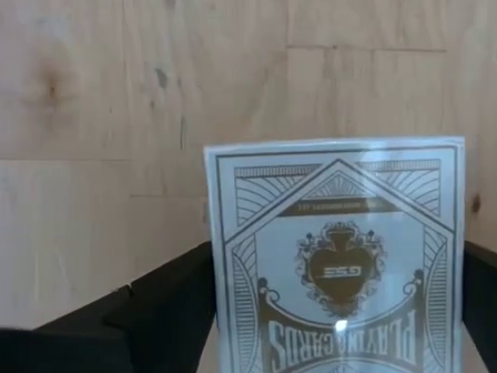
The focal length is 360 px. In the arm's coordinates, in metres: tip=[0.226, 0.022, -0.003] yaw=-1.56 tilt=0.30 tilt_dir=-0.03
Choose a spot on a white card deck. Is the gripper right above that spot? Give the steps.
White card deck: pixel (337, 280)
Going straight down, the gripper lands at: (332, 254)
Offset right in the picture ≈ -0.001 m
Offset up in the picture ≈ -0.003 m
Picture right, in the arm's axes = (cos(yaw), sin(yaw)) = (cos(-1.56), sin(-1.56)) = (0.011, -1.000)
Picture up, in the arm's axes = (-sin(yaw), cos(yaw)) = (1.000, 0.011)
Move = offset right · picture right + offset up · picture up = -0.001 · (0.011, -1.000) + (-0.003) · (1.000, 0.011) = (-0.003, 0.001) m
New position = tip + move = (0.226, 0.022) + (-0.003, 0.001) = (0.223, 0.023) m
Length of the move = √((-0.003)² + 0.001²) = 0.003 m
Lined up (within 0.02 m)? 0.003 < 0.02, so yes
